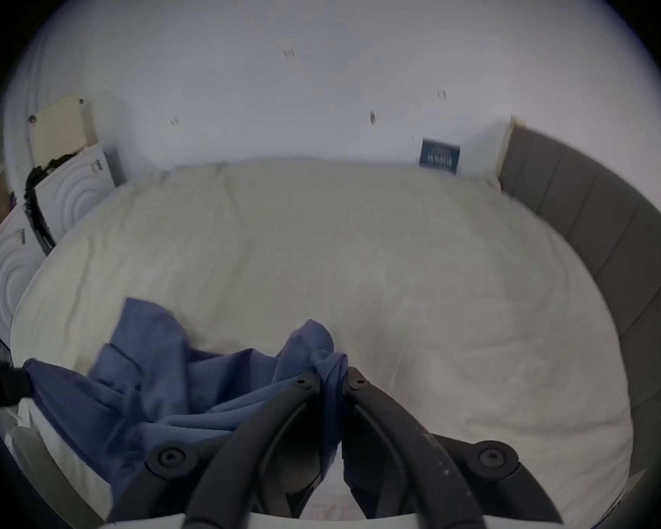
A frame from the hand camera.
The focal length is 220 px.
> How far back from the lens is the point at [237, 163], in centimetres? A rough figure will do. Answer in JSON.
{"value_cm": 80}
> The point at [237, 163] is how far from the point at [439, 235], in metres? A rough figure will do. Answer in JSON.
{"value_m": 0.82}
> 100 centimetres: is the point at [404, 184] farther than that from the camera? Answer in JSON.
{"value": false}
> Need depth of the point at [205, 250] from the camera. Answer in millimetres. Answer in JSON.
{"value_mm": 359}
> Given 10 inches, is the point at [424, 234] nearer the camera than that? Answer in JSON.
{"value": false}
